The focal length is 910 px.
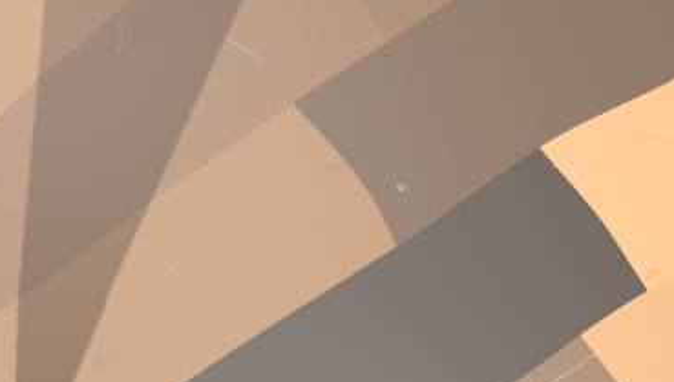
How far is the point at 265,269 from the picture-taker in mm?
119

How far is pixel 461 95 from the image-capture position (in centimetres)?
11.1

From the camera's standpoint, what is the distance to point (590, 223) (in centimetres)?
11.0

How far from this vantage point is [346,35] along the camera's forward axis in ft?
0.370

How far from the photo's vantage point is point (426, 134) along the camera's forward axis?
11.3 cm
